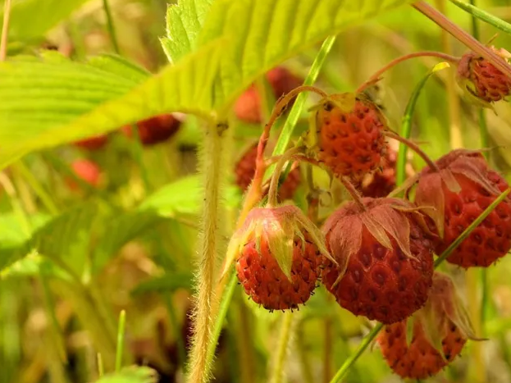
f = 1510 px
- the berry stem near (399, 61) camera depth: 19 centimeters.
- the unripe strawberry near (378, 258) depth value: 18 centimeters.
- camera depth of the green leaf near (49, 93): 16 centimeters.
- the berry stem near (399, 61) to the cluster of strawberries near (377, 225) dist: 2 centimeters.
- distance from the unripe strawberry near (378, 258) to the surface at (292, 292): 1 centimeter.
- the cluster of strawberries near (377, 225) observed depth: 18 centimeters.
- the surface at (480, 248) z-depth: 19 centimeters.
